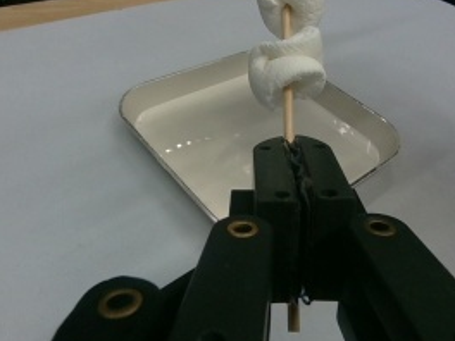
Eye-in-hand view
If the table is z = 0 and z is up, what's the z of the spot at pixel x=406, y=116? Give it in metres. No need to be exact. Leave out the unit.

0.00

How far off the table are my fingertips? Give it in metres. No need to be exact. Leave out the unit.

0.09

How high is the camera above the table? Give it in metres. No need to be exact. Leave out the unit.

0.18

